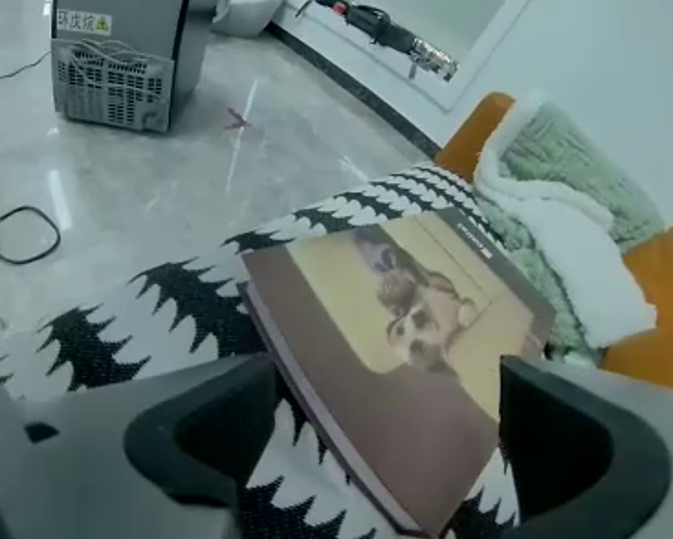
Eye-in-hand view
1. Estimate the distance between the camera and the spot at pixel [248, 173]. Report lengths in mm.
799
2. Depth reading at the spot at pixel [307, 105] in mm?
1235
3. What's the range from the camera to the spot at pixel [606, 30] in mm?
592
